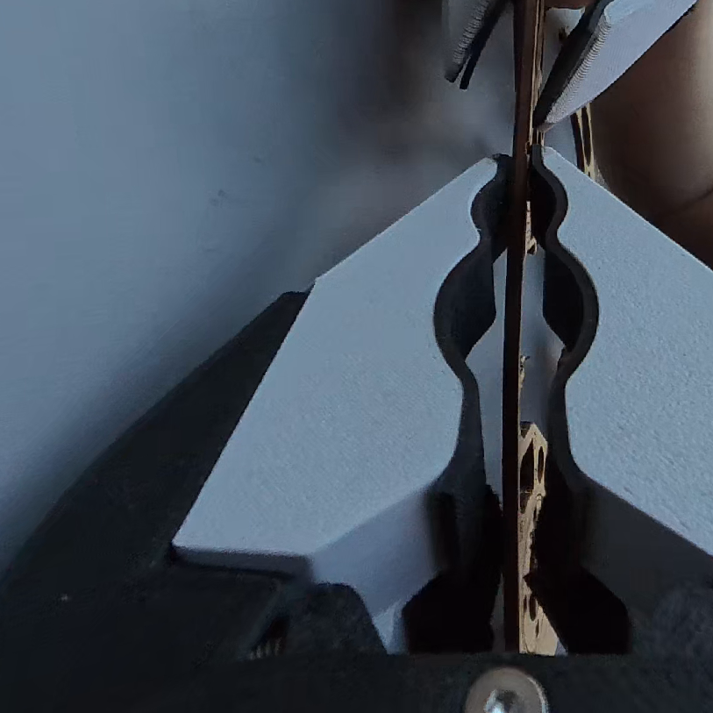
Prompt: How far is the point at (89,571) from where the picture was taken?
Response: Somewhere near 7.6 centimetres.

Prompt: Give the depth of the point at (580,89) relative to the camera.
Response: About 13.5 centimetres from the camera.

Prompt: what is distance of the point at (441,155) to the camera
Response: I'd say 18.4 centimetres.

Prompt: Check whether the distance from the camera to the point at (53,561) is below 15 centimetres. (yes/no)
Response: yes

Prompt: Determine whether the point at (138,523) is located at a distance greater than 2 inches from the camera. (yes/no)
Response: yes

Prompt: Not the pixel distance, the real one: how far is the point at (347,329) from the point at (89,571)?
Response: Around 3.6 centimetres, point to point.

